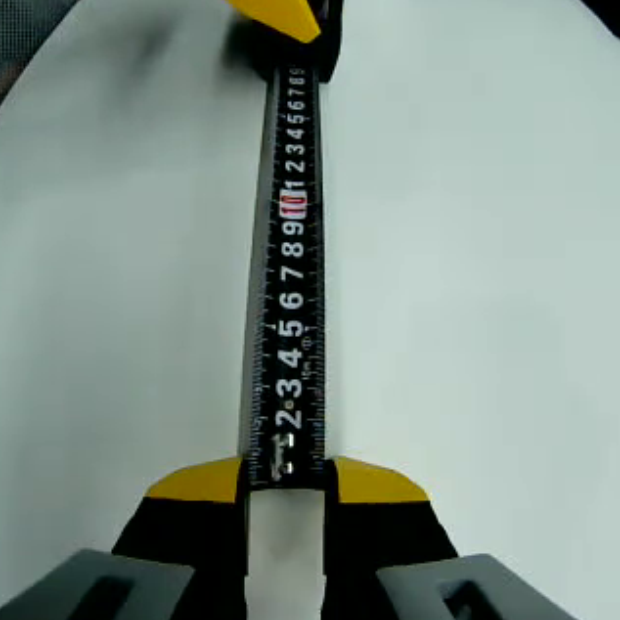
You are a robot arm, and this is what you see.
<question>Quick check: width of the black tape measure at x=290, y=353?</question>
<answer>2.0 cm, roughly.</answer>
